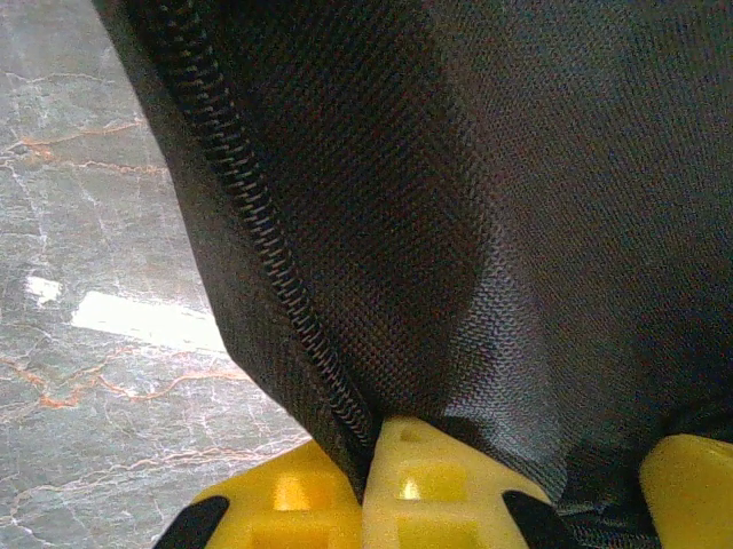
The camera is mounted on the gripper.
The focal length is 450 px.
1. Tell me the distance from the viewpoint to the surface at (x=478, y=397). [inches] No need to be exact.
approx. 4 in
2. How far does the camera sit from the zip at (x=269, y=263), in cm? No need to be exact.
approx. 8 cm
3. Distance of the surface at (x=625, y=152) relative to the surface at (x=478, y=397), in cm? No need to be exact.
approx. 8 cm
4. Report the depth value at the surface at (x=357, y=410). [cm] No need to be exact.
approx. 9 cm
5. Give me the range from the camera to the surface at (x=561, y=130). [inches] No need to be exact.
approx. 5 in
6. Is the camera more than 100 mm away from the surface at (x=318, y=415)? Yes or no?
no
